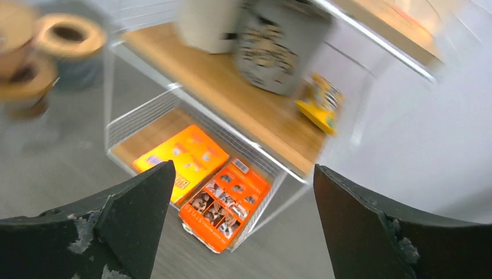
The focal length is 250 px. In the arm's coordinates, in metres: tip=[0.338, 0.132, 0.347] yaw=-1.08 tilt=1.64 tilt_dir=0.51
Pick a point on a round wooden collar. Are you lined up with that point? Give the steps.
Round wooden collar: pixel (33, 86)
Going straight down, the gripper lands: below the image
Offset right in the image ~ -0.240 m
Offset up in the image ~ 0.190 m
Image right, in the arm's axes = (cos(yaw), sin(yaw)) = (cos(-1.08), sin(-1.08)) = (0.471, -0.882)
Image up, in the arm's axes = (-sin(yaw), cos(yaw)) = (0.882, 0.471)
Move = offset right * image right + offset up * image up = -0.240 * (0.471, -0.882) + 0.190 * (0.882, 0.471) = (0.055, 0.301) m
New position = tip + move = (0.338, 0.132) + (0.055, 0.301) = (0.393, 0.433) m
Distance to move = sqrt(0.055**2 + 0.301**2) = 0.306 m
Lined up (within 0.02 m)? 0.306 >= 0.02, so no
